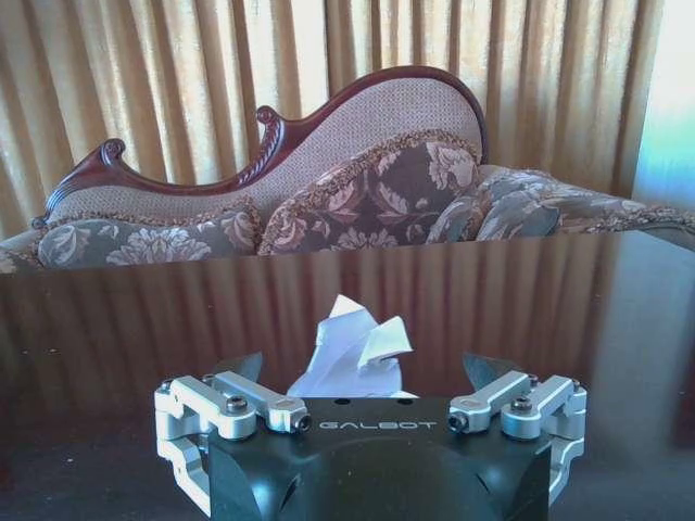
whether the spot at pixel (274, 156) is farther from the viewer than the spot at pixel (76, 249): yes
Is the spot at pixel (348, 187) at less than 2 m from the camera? yes
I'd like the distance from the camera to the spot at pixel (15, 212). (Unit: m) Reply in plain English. From where the picture was taken, the spot at pixel (15, 212) is about 2.07 m away.
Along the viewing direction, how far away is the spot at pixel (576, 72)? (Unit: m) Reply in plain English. The depth at the spot at pixel (576, 72) is 2.05 m.
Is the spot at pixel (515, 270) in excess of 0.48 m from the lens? no
